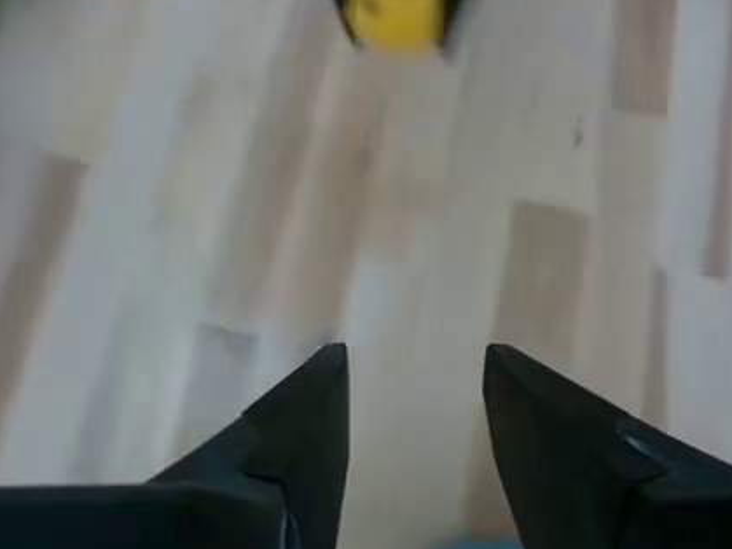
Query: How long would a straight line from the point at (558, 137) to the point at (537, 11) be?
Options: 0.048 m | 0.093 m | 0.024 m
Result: 0.093 m
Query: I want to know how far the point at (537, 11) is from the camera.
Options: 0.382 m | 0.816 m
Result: 0.382 m
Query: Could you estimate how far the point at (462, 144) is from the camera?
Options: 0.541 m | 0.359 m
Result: 0.359 m
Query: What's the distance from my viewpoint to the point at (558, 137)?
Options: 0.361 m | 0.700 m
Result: 0.361 m
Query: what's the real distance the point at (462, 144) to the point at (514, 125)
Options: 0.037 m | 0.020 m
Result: 0.037 m
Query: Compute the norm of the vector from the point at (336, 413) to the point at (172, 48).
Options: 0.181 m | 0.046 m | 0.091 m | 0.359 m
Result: 0.359 m
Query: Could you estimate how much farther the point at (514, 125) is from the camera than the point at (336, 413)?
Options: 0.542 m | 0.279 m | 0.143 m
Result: 0.279 m
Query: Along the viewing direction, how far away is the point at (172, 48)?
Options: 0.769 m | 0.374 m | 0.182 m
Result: 0.374 m
